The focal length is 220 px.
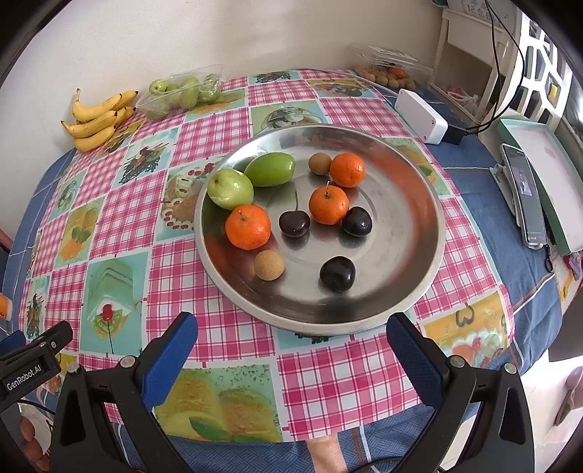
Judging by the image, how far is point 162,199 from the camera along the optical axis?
0.24 meters

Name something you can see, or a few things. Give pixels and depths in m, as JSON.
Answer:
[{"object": "metal tray", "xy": [434, 204], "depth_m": 0.180}]

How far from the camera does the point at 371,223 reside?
0.19m

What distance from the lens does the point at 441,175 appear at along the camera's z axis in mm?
239

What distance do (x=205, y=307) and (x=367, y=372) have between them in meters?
0.14

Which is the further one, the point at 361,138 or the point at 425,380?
the point at 361,138

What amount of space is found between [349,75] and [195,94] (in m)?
0.33

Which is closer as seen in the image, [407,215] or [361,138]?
[407,215]

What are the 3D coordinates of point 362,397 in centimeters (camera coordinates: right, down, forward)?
(5.5, 11.3, 13.8)

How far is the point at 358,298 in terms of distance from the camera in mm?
177

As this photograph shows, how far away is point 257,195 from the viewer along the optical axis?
232 millimetres

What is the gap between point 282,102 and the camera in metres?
0.32

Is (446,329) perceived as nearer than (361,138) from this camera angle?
Yes

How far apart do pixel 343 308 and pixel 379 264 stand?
54 mm

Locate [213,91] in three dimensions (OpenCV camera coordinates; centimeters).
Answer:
(-14.6, -30.4, 32.8)

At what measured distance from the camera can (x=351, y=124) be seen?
0.955 ft

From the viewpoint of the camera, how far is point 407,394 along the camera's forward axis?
0.14 meters
